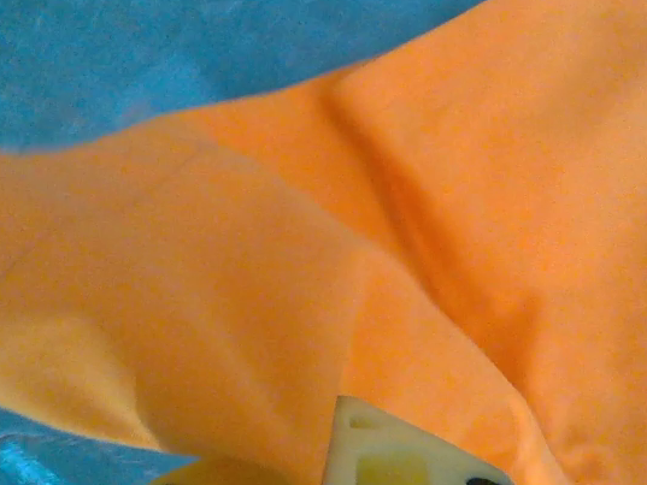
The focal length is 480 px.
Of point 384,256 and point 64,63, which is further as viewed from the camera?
point 384,256

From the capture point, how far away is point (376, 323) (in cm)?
20.7

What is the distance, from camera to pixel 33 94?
6.97 inches

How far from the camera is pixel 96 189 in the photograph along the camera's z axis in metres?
0.178

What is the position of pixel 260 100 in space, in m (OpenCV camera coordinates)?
(-0.027, -0.062, 0.207)

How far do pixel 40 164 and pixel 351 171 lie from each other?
0.416ft

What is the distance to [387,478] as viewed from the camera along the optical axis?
2.78 inches

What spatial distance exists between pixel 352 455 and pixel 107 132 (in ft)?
0.540

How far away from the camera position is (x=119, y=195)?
0.178 meters

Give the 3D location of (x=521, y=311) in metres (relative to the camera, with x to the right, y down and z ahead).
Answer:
(0.099, 0.035, 0.238)

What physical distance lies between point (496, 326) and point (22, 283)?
0.205 m

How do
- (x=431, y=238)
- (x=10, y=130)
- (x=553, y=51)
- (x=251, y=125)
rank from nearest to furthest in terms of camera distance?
(x=10, y=130) → (x=251, y=125) → (x=431, y=238) → (x=553, y=51)

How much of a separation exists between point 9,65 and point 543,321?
10.26 inches

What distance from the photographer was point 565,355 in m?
0.244

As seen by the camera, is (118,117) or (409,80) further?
(409,80)

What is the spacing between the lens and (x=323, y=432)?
0.078 metres

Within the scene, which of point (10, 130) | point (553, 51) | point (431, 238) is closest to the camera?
point (10, 130)

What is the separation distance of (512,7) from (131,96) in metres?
0.197

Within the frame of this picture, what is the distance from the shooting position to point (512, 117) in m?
0.244

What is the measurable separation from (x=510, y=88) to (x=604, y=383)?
0.537 feet

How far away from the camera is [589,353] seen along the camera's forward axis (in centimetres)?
25.0

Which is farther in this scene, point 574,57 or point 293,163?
point 574,57

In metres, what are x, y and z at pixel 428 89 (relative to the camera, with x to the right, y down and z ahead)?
(0.051, -0.074, 0.232)
